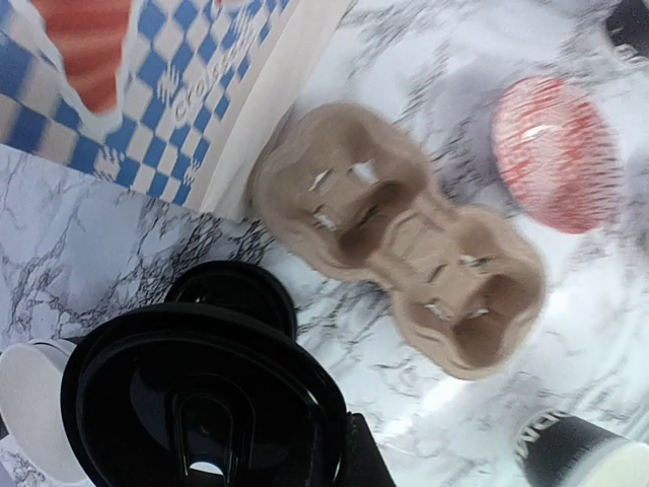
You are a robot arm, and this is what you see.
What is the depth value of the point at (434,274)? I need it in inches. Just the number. 10
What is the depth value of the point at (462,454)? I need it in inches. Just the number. 10
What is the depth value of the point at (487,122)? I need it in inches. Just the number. 10
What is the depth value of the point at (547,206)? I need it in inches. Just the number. 9
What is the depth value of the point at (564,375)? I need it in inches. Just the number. 10
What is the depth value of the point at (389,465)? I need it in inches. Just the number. 10
